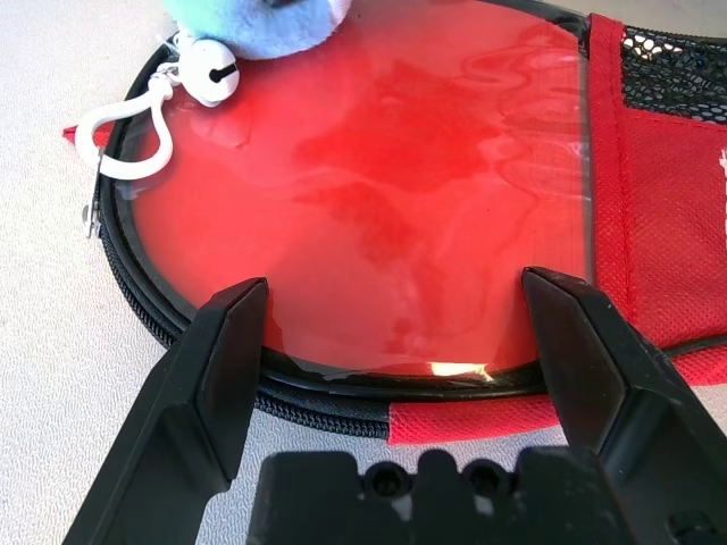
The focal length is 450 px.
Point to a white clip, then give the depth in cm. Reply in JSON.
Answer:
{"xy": [136, 126], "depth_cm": 15.4}

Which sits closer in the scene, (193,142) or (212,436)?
(212,436)

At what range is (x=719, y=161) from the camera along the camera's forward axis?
13.6cm

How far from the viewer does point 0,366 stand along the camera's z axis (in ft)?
0.439

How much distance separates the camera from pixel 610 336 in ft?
0.273

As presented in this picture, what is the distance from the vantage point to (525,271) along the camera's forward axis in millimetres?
117

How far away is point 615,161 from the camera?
137 millimetres

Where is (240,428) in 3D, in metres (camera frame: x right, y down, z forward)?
(-0.026, 0.033, 0.095)

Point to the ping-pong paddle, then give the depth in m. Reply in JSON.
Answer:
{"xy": [375, 169], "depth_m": 0.143}

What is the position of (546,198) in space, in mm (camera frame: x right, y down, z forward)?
(56, -23, 136)

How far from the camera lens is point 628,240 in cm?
12.6

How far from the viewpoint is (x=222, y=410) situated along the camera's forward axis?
85mm

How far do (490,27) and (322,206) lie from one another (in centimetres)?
9.7

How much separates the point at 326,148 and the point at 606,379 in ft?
0.349

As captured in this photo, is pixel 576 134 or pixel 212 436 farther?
pixel 576 134

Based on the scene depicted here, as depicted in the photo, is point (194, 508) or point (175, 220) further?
point (175, 220)

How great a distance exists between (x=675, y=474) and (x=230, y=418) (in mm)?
76

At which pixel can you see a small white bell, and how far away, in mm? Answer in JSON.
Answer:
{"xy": [211, 70], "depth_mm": 149}

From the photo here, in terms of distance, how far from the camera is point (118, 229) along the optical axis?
136 millimetres

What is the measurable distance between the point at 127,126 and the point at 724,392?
198mm
